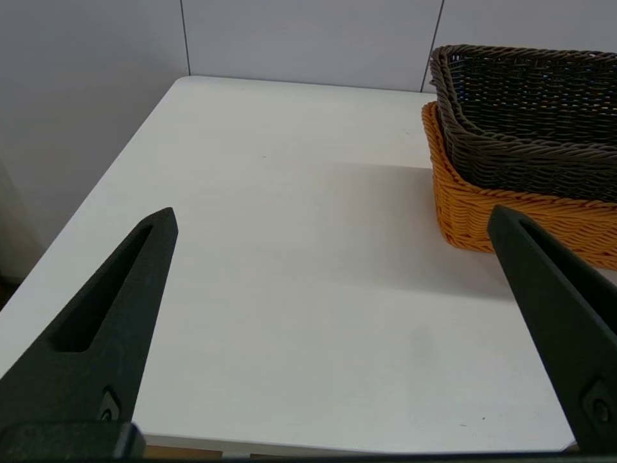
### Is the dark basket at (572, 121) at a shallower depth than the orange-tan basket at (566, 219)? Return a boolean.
False

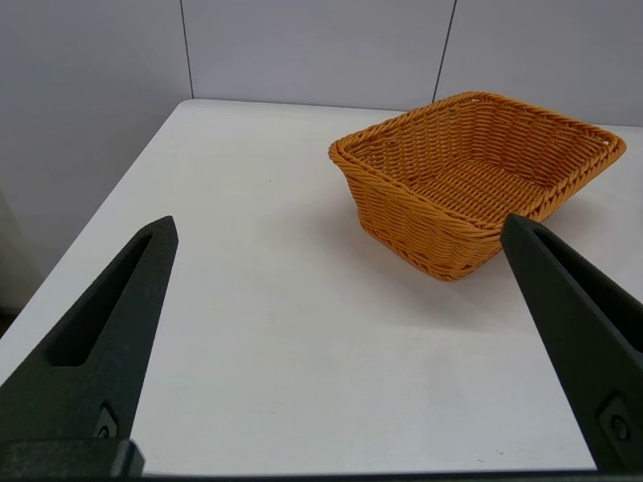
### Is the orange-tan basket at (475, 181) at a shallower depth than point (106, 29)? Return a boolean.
True

